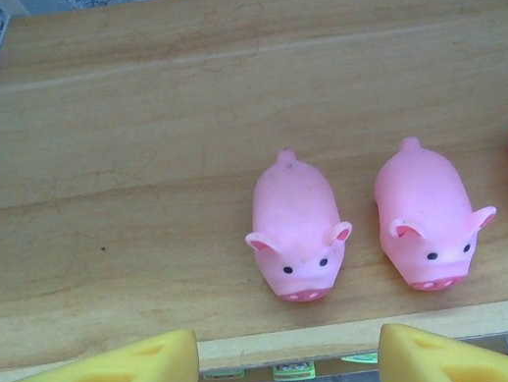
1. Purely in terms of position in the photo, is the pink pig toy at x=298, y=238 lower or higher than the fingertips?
higher
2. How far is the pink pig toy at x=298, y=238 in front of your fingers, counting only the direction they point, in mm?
32
